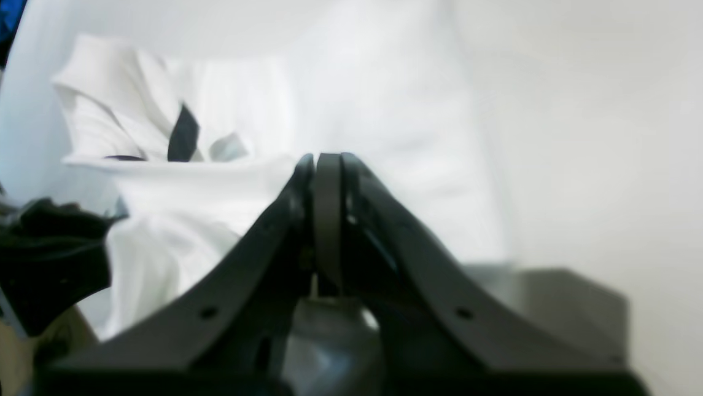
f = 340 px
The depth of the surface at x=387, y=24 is 156 millimetres.
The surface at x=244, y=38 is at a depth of 213 millimetres.
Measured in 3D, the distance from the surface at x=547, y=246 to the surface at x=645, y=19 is 79 millimetres.
